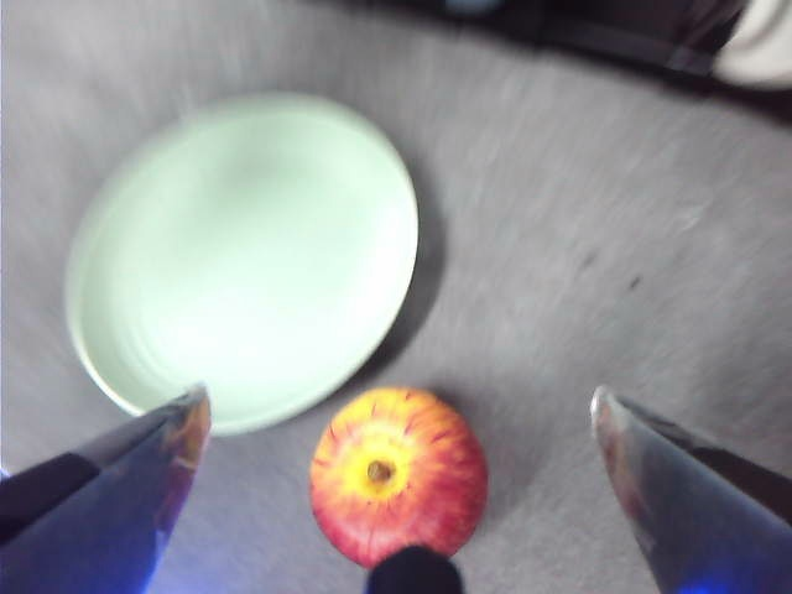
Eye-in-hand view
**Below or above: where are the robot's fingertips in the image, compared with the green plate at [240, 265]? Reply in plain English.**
The robot's fingertips appear below the green plate at [240, 265] in the image.

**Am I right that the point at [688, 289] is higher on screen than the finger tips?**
Yes.

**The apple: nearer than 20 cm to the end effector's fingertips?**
yes

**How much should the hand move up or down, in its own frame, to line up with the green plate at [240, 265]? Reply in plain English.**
Shift 2.9 cm down.

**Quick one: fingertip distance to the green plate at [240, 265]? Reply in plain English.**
About 21.8 cm straight-line.

